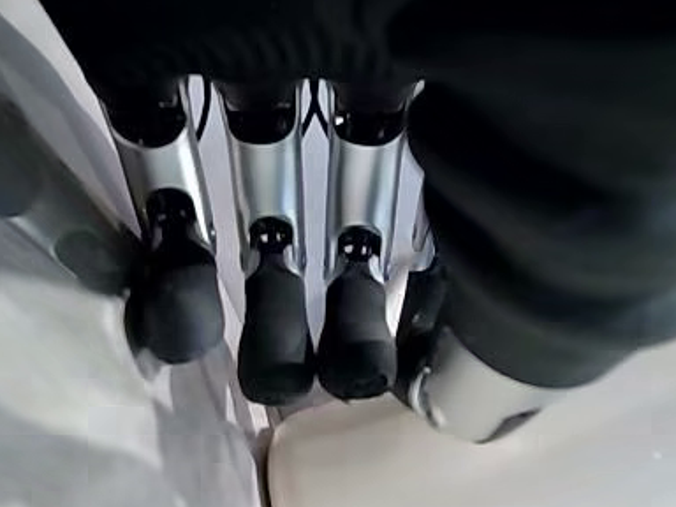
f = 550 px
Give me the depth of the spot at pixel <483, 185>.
6.3cm.
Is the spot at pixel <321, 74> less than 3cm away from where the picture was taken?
Nope.
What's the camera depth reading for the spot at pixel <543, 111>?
5.7cm.
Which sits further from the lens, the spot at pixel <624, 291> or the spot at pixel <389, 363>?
The spot at pixel <389, 363>.
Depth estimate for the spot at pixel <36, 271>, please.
7.5cm.
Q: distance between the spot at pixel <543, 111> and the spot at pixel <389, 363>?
6.4cm.
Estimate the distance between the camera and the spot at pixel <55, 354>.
7.2cm.
